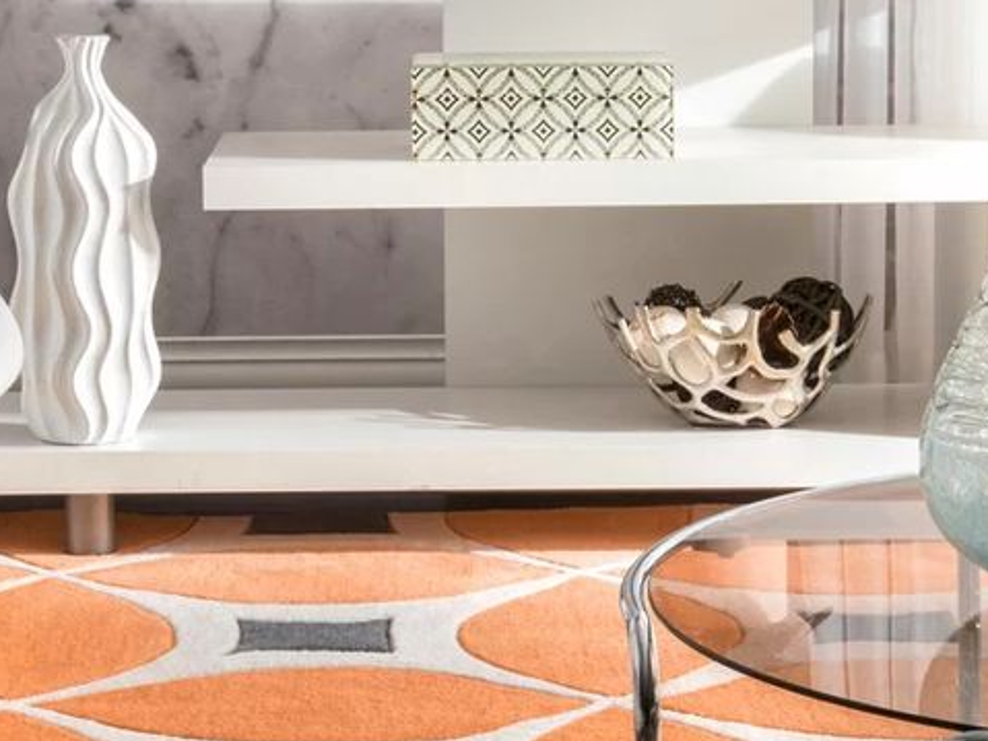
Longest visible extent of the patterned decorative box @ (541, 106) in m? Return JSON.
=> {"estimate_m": 0.23}
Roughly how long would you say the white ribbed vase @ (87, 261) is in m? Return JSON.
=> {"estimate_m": 0.35}
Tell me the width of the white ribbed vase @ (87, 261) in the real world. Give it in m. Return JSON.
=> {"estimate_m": 0.12}
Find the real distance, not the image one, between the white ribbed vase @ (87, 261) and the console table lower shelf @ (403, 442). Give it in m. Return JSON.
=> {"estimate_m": 0.33}
